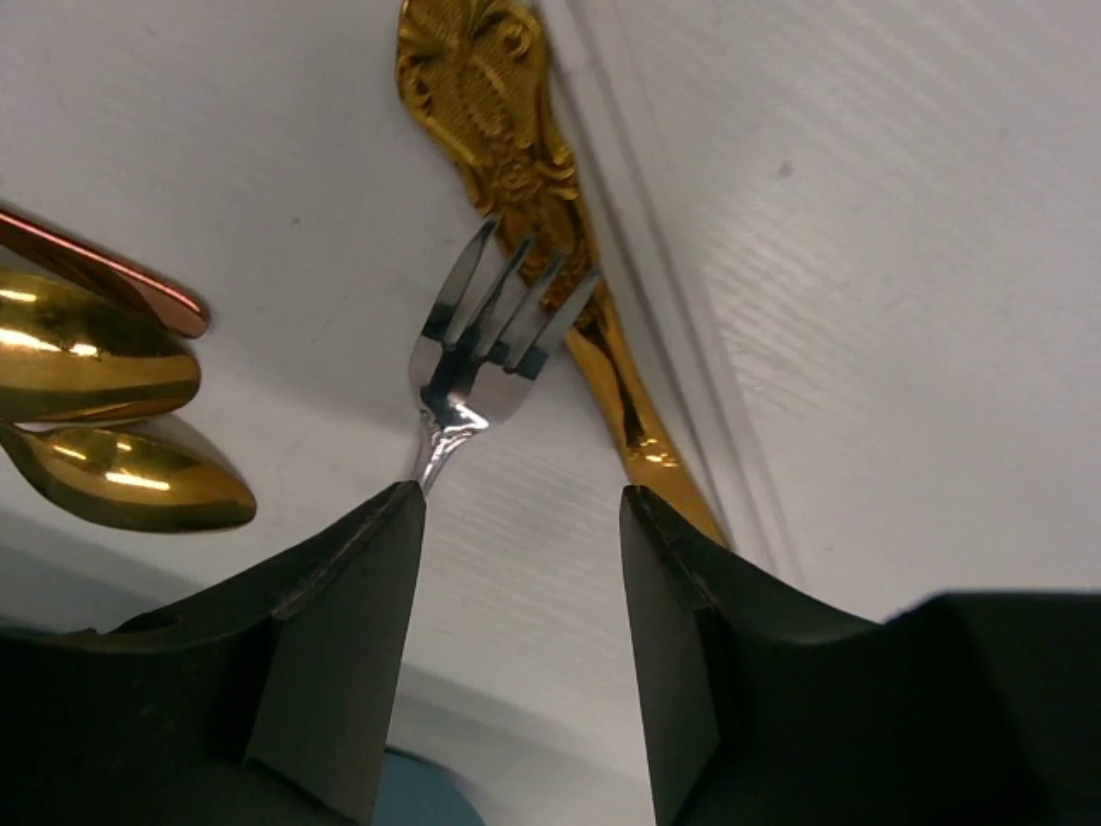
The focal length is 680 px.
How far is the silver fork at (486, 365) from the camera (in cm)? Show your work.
True size ~ 2.8 cm
Opposite edges: (424, 325), (528, 392)
Apparent size = sqrt((528 - 424)**2 + (392 - 325)**2) = 124 px
Distance = focal length * true size / apparent size = 680 * 2.8 / 124 = 15.4 cm
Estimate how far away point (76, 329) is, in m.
0.144
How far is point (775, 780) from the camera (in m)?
0.060
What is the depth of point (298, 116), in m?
0.122
